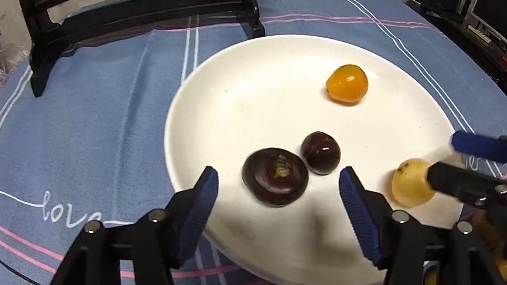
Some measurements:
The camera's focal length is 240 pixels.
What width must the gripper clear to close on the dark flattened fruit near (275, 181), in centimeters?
4.2cm

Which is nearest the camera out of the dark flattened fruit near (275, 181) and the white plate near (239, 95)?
the dark flattened fruit

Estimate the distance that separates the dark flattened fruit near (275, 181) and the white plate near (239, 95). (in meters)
0.104m

